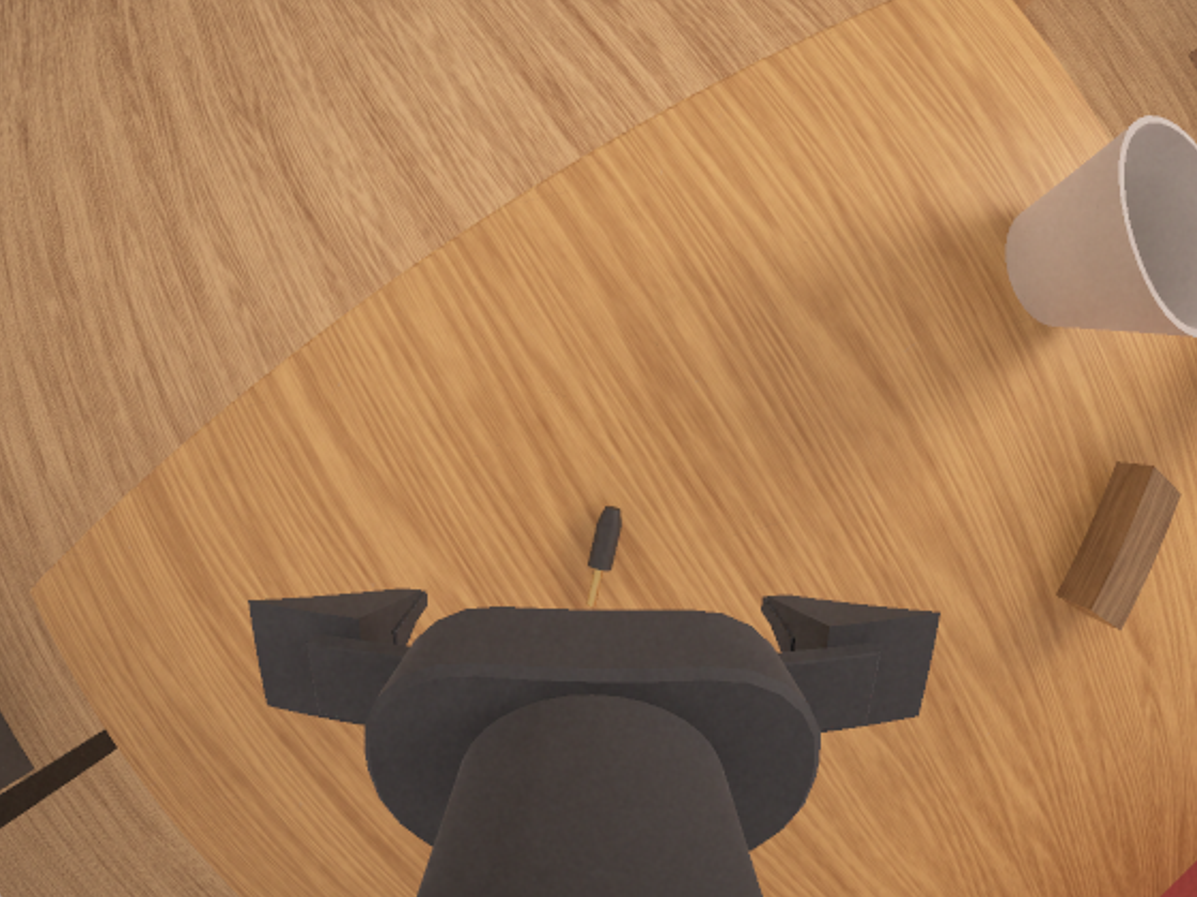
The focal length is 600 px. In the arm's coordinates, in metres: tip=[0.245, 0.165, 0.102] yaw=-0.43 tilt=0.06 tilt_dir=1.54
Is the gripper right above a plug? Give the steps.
Plug: at (603, 547)
Going straight down, the gripper lands at: (598, 550)
Offset right in the image: about 0.002 m
Offset up in the image: about 0.001 m
Image right, in the arm's axes = (cos(yaw), sin(yaw)) = (cos(-0.43), sin(-0.43)) = (0.909, -0.417)
Image up, in the arm's axes = (-sin(yaw), cos(yaw)) = (0.417, 0.909)
Move = offset right * image right + offset up * image up = 0.002 * (0.909, -0.417) + 0.001 * (0.417, 0.909) = (0.002, 0.000) m
Goal = tip + move = (0.245, 0.165) + (0.002, 0.000) = (0.247, 0.165) m
Length of the move = sqrt(0.002^2 + 0.000^2) = 0.002 m
Lined up (within 0.02 m)? 0.002 < 0.02, so yes
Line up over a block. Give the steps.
Block: at (1121, 543)
Going straight down, the gripper lands at: (598, 550)
Offset right in the image: about 0.261 m
Offset up in the image: about -0.011 m
Image right, in the arm's axes = (cos(yaw), sin(yaw)) = (cos(-0.43), sin(-0.43)) = (0.909, -0.417)
Image up, in the arm's axes = (-sin(yaw), cos(yaw)) = (0.417, 0.909)
Move = offset right * image right + offset up * image up = 0.261 * (0.909, -0.417) + (-0.011) * (0.417, 0.909) = (0.233, -0.119) m
Goal = tip + move = (0.245, 0.165) + (0.233, -0.119) = (0.478, 0.046) m
Length of the move = sqrt(0.233^2 + (-0.119)^2) = 0.262 m
Lined up already (within 0.02 m)? 0.262 >= 0.02, so no
